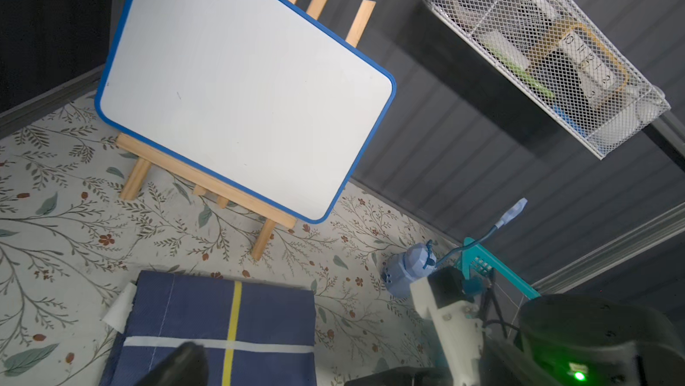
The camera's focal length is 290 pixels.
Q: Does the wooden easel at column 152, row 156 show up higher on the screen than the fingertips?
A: Yes.
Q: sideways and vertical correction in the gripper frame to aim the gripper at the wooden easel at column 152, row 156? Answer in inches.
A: left: 8.7, down: 1.4
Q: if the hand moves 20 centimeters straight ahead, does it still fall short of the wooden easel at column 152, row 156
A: Yes.
